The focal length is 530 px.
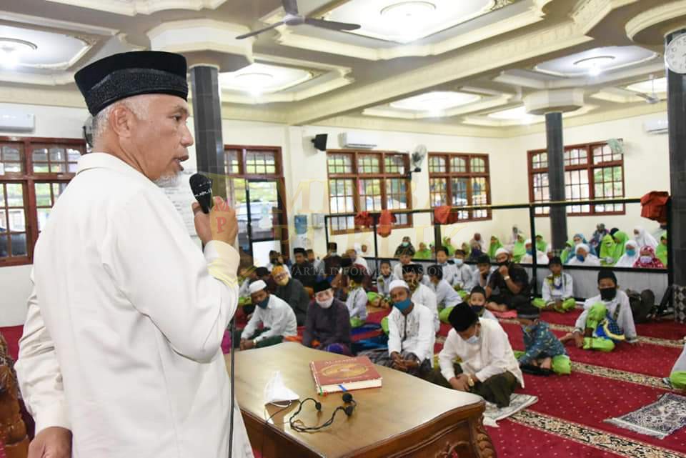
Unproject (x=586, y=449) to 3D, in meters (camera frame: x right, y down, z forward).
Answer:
(1.26, 1.14, 2.73)

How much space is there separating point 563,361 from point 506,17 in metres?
3.71

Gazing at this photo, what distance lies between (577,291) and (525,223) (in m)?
7.71

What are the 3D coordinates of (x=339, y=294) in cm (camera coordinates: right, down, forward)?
(-5, 86, 692)

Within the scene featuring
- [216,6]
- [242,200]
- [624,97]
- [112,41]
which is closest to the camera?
[216,6]

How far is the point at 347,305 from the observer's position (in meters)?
6.27

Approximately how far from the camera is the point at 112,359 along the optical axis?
3.01 feet

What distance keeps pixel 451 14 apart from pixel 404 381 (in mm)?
4489

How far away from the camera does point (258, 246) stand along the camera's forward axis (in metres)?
9.21

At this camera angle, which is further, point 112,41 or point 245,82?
point 245,82

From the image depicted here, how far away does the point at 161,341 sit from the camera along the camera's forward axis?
95 centimetres

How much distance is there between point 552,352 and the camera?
13.3ft

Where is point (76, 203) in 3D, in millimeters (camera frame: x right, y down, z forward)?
(-476, -46, 942)

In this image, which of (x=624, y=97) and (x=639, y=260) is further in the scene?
(x=624, y=97)

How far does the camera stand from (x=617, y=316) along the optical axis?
470 cm

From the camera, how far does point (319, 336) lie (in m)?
4.64

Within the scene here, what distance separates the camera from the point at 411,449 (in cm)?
175

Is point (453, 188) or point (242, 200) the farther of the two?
point (453, 188)

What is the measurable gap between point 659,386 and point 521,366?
0.93m

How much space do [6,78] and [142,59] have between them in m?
7.06

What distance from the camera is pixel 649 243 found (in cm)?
825

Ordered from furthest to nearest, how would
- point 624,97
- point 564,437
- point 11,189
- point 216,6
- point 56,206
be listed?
point 624,97 > point 11,189 > point 216,6 > point 564,437 > point 56,206

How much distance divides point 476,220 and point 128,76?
12.4 m
